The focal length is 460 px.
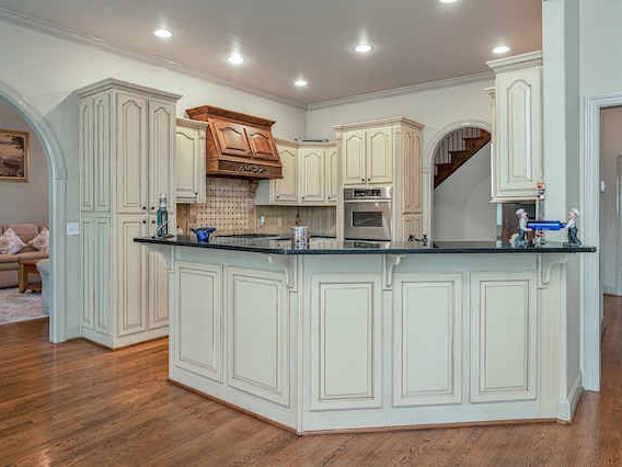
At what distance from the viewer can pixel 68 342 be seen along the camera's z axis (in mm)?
4363

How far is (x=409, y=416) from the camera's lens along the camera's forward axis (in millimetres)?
2632

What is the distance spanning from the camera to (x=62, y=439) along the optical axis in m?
2.50

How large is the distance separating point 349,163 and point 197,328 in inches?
138

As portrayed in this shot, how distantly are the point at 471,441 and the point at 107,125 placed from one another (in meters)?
3.79

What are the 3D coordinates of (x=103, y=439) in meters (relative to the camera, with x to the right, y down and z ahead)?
(-1.12, 1.11, 2.50)

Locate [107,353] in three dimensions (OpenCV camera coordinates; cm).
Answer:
(-177, 105, 404)

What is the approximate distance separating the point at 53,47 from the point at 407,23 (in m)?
3.22

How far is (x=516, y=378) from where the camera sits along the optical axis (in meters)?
2.70

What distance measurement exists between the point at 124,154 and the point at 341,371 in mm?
2870

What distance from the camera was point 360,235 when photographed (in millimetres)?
5966

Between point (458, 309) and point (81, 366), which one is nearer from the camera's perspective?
point (458, 309)

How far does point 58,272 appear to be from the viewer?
14.2 feet

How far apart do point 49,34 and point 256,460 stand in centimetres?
407

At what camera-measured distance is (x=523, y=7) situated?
373 centimetres

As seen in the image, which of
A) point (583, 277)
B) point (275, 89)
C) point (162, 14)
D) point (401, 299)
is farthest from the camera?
point (275, 89)

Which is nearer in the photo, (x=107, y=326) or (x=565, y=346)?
(x=565, y=346)

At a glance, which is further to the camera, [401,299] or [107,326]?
[107,326]

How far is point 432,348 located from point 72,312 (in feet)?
11.4

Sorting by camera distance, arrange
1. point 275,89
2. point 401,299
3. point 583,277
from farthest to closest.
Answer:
point 275,89 > point 583,277 > point 401,299

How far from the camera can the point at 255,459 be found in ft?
7.48

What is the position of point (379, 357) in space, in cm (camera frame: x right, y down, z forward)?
(39, 70, 262)

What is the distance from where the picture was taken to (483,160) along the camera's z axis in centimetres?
707
